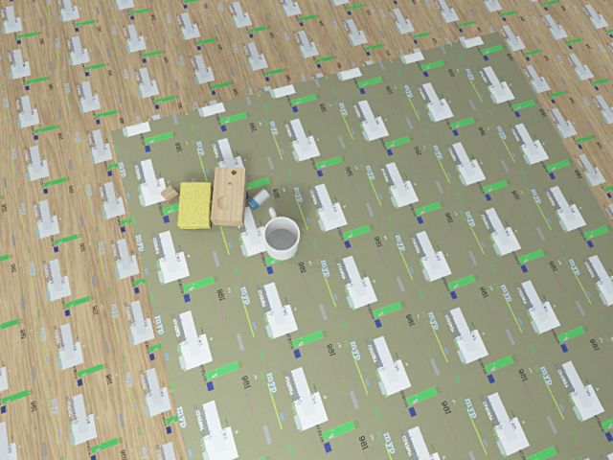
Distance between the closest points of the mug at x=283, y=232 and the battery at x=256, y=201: 0.038 m
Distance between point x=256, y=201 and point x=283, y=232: 0.095 m
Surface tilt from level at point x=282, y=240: 0°
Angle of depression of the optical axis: 74°
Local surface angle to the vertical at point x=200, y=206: 90°
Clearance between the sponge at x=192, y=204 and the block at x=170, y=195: 0.008 m
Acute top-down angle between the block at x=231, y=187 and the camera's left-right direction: 89°
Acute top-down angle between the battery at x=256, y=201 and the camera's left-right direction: 44°
